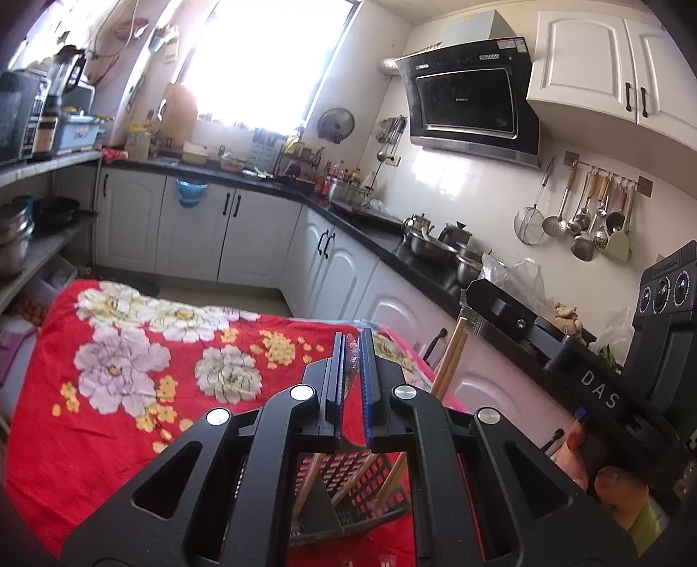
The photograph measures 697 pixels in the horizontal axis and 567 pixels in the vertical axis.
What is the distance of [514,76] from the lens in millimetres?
698

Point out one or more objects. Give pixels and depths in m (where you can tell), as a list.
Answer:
- red flowered tablecloth (109, 393)
- dark slotted utensil basket (357, 489): 0.219 m

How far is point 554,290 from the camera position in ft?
2.722

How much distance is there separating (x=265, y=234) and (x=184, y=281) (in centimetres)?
59.3

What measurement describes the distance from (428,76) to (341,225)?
0.994m

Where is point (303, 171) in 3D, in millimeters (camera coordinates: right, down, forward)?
(-329, -789, 1859)

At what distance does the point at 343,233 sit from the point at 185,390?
3.034 ft

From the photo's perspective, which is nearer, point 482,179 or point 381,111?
point 482,179

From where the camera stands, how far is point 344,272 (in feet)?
3.563

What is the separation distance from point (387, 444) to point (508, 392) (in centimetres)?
56.2

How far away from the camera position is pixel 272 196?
1428 millimetres

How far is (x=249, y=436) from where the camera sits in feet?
0.206

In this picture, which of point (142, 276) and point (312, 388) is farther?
point (142, 276)

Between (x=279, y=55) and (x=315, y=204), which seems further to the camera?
(x=279, y=55)

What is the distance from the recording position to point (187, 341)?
0.371 m

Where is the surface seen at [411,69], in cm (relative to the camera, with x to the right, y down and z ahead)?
(36.2, -120.1, 117.1)

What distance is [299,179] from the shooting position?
1.769 meters

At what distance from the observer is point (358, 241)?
1032mm
